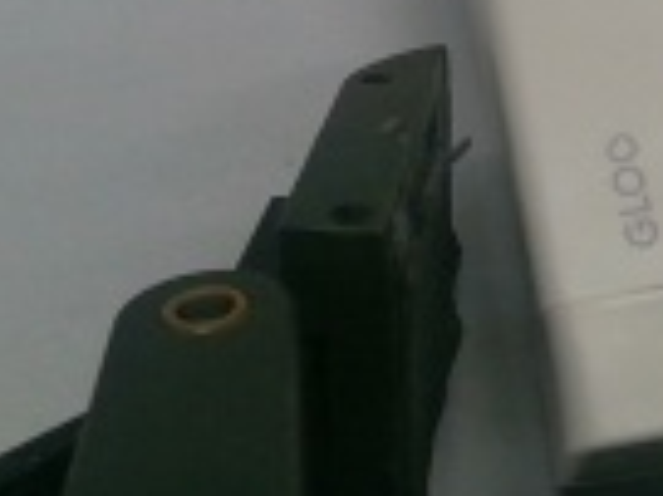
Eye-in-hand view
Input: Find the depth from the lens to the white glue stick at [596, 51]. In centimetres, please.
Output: 9.3
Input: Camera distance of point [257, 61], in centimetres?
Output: 12.2
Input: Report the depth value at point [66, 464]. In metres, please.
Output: 0.072
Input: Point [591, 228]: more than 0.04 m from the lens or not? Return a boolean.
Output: True
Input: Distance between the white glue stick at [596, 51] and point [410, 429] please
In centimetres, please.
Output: 3.9
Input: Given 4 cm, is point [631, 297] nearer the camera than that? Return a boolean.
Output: False
